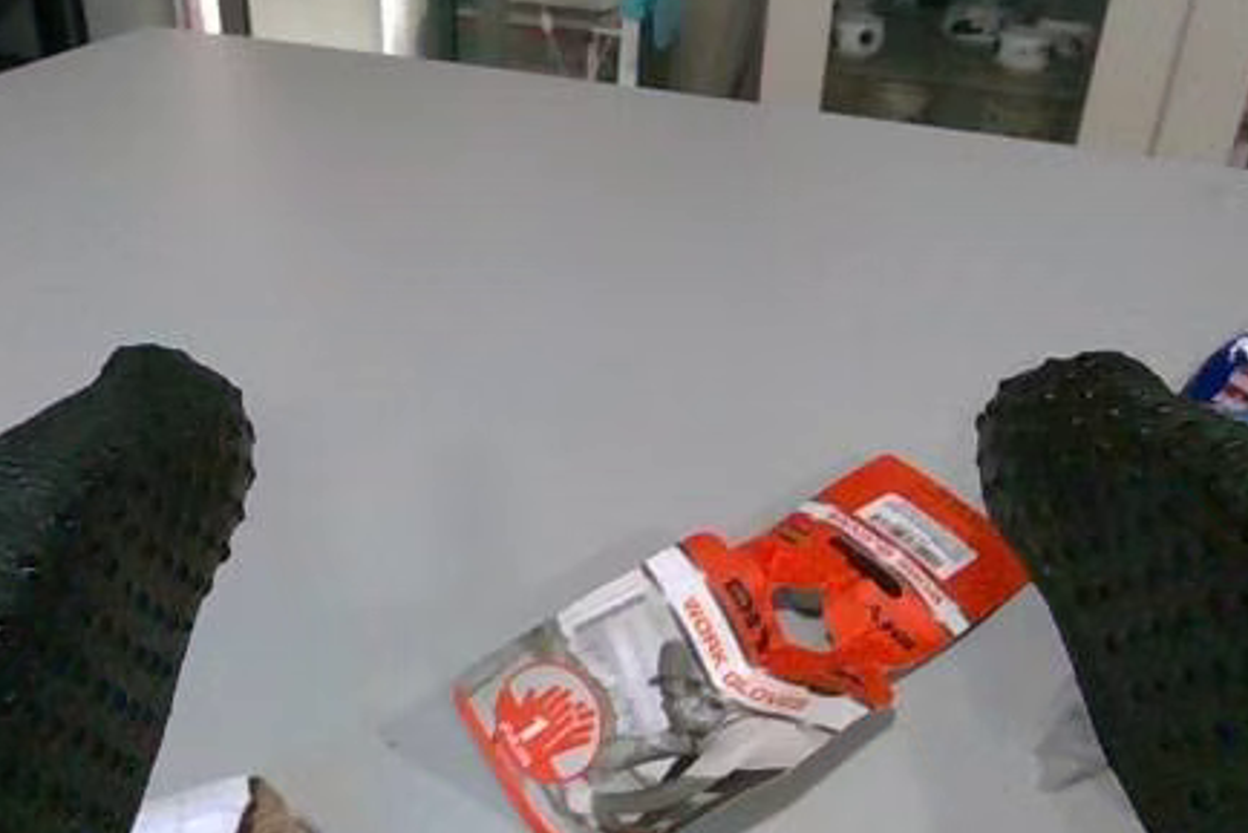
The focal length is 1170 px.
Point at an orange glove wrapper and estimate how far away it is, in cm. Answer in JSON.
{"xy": [730, 655], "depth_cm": 26.3}
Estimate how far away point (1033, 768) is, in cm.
24.3
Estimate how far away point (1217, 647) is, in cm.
7.5
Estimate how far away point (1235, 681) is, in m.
0.074
